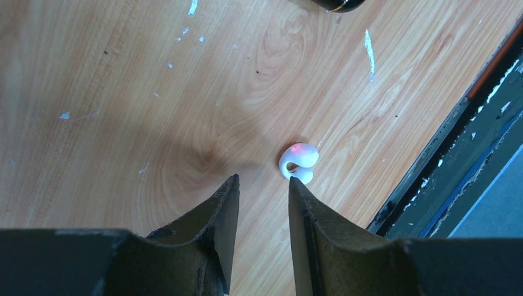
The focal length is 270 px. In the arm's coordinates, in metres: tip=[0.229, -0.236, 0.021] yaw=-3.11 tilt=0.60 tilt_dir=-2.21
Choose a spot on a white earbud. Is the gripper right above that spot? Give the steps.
White earbud: at (299, 161)
Going straight down, the gripper lands at: (254, 169)
Offset right in the image ≈ 0.027 m
Offset up in the image ≈ 0.004 m
Image right, in the arm's axes = (cos(yaw), sin(yaw)) = (cos(-3.11), sin(-3.11)) = (-1.000, -0.032)
Image up, in the arm's axes = (-sin(yaw), cos(yaw)) = (0.032, -1.000)
Move = offset right · image right + offset up · image up = 0.027 · (-1.000, -0.032) + 0.004 · (0.032, -1.000) = (-0.027, -0.005) m
Target = tip + move = (0.229, -0.236) + (-0.027, -0.005) = (0.202, -0.241) m
Length of the move = √((-0.027)² + (-0.005)²) = 0.027 m
Lined up (within 0.02 m)? 0.027 ≥ 0.02, so no
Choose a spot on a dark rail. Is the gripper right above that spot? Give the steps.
Dark rail: at (469, 123)
Going straight down, the gripper lands at: (254, 169)
Offset right in the image ≈ 0.215 m
Offset up in the image ≈ 0.001 m
Image right, in the arm's axes = (cos(yaw), sin(yaw)) = (cos(-3.11), sin(-3.11)) = (-1.000, -0.032)
Image up, in the arm's axes = (-sin(yaw), cos(yaw)) = (0.032, -1.000)
Move = offset right · image right + offset up · image up = 0.215 · (-1.000, -0.032) + 0.001 · (0.032, -1.000) = (-0.215, -0.008) m
Target = tip + move = (0.229, -0.236) + (-0.215, -0.008) = (0.014, -0.244) m
Length of the move = √((-0.215)² + (-0.008)²) = 0.215 m
Lined up (within 0.02 m)? 0.215 ≥ 0.02, so no
